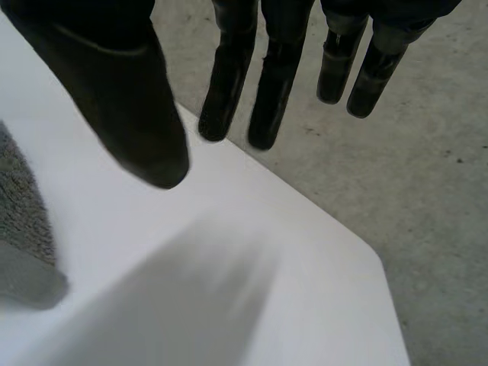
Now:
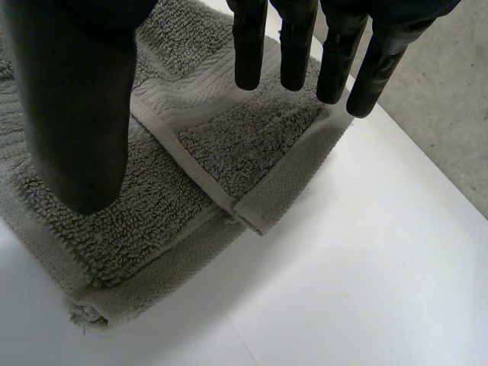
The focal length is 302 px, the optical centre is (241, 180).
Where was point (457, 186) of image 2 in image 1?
[304, 194]
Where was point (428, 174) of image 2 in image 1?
[276, 192]
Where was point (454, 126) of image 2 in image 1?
[286, 144]
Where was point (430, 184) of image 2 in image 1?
[278, 201]
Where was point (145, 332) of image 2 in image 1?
out of view
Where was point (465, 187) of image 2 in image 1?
[310, 194]
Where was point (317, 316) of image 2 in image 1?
out of view
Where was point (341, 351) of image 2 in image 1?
out of view
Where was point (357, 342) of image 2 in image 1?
out of view
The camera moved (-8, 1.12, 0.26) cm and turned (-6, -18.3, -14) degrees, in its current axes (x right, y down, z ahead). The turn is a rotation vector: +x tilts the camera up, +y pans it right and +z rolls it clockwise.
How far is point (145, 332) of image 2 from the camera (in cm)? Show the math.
Same point in image 1: out of view, so can't triangulate
Estimated depth ≈ 21.5 cm
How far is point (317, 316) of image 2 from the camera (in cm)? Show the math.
Same point in image 1: out of view, so can't triangulate
Estimated depth ≈ 27.2 cm
